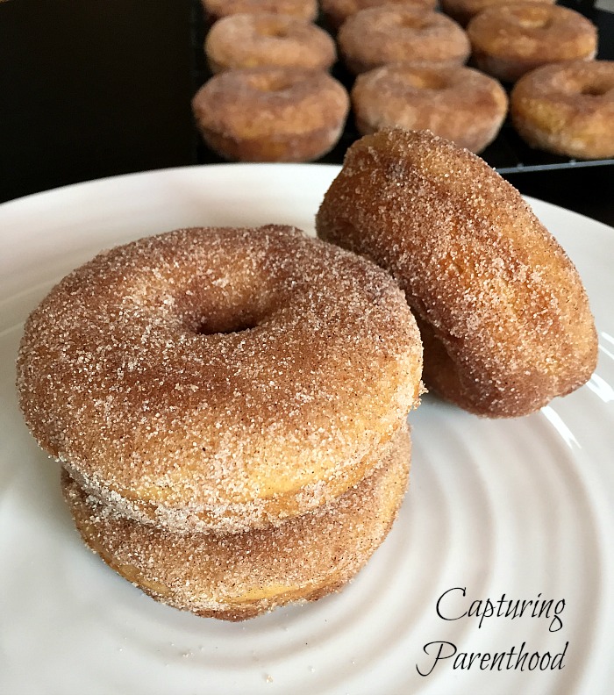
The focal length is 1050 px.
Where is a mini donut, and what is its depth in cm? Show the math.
Location: (221, 376)
Opposite edges: (21, 390), (417, 359)
Apparent span = sqrt((417 - 21)^2 + (390 - 359)^2) = 397 px
Physical span ≈ 7.1 cm
Depth = focal length * physical span / apparent span = 1050 * 7.1 / 397 = 18.8 cm
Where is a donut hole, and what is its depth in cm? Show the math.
Location: (226, 324)
Opposite edges: (191, 328), (261, 319)
Apparent span = sqrt((261 - 191)^2 + (328 - 319)^2) = 71 px
Physical span ≈ 1.4 cm
Depth = focal length * physical span / apparent span = 1050 * 1.4 / 71 = 20.7 cm
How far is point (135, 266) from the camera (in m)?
0.21
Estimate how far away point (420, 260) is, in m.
0.21
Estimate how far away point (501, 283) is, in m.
0.20
